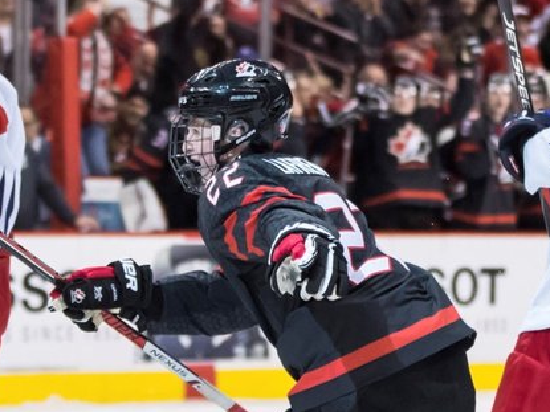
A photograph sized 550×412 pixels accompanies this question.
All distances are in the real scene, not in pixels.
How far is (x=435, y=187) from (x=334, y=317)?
1500 cm

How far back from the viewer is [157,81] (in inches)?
818

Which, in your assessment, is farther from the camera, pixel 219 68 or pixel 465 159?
pixel 465 159

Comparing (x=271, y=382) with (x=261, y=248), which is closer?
(x=261, y=248)

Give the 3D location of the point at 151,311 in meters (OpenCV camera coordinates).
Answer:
(-0.20, 0.18, 7.52)

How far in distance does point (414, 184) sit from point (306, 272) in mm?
15322

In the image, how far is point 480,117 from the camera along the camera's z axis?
22.6m

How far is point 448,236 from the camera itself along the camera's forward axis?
22060mm

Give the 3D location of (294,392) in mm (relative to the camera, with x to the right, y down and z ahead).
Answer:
(31, 291, 7071)

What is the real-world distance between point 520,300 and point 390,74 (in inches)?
51.4

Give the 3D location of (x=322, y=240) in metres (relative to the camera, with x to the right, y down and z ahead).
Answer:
(0.07, 0.05, 6.56)

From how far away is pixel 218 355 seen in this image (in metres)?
21.0

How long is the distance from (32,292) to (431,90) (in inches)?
125

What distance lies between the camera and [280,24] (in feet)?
70.7

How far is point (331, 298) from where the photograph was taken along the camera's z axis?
21.6 feet

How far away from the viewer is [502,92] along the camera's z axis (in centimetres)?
2261

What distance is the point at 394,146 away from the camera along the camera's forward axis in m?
21.8

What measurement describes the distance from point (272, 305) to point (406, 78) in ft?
48.7

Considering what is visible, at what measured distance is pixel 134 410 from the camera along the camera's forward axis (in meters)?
19.7

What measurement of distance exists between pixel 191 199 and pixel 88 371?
147 centimetres

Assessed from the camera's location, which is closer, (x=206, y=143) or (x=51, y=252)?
(x=206, y=143)
